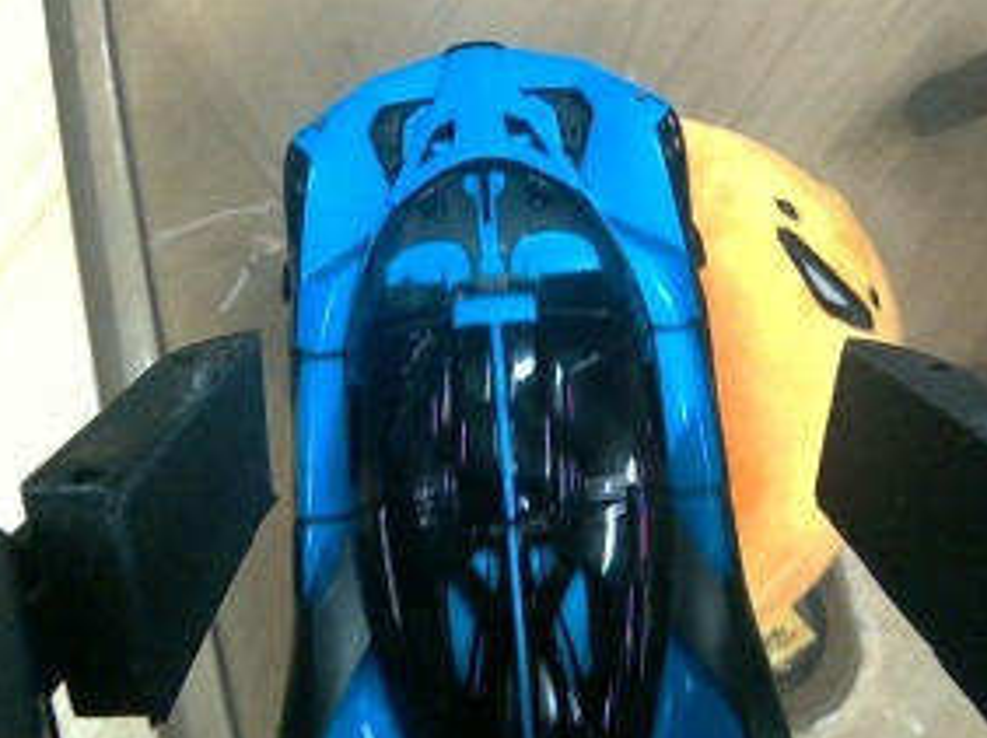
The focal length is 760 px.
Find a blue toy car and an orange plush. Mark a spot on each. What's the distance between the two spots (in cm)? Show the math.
Blue toy car: pixel (530, 645), depth ≈ 9.7 cm
Orange plush: pixel (799, 292), depth ≈ 14.3 cm
Offset in the image plane ≈ 7.3 cm
Depth offset = 14.3 - 9.7 = 4.6 cm
Straight-line distance = sqrt(offset in the image plane^2 + depth offset^2) = sqrt(7.3^2 + 4.6^2) = 8.6 cm
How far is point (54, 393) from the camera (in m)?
0.237
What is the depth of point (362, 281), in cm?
12.0
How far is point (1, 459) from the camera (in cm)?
23.3
